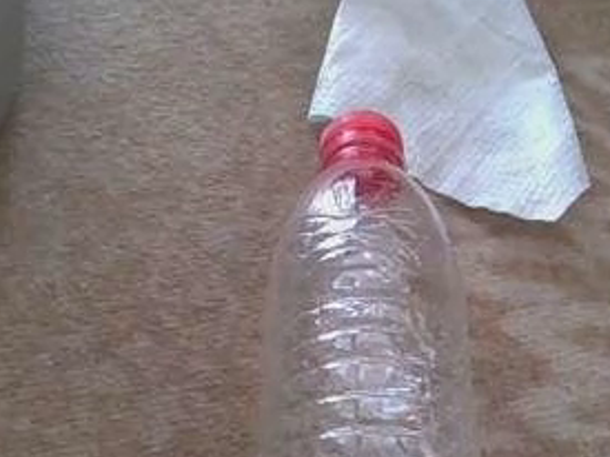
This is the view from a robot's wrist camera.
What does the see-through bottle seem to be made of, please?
Clear plastic
In this picture, how far from the camera is the point at (356, 61)? Reply in plain English.
Its depth is about 41.2 centimeters.
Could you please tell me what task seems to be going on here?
The camera seems to be approaching a bottle, perhaps to pick it up.
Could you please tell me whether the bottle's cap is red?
Yes, it is red.
